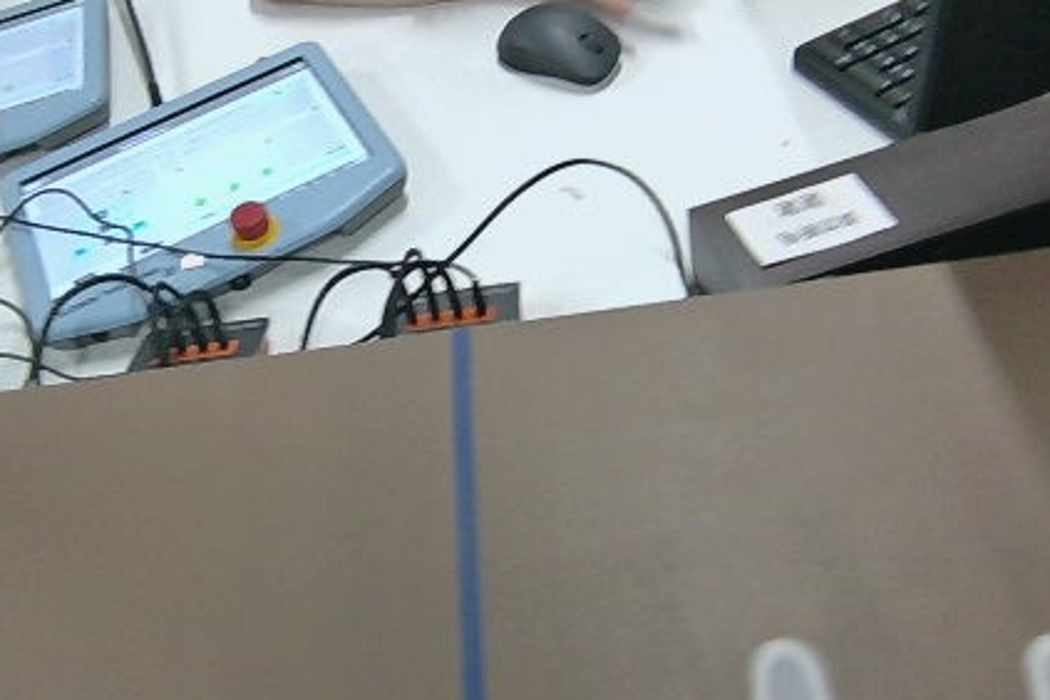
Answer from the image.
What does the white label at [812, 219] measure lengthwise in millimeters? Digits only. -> 80
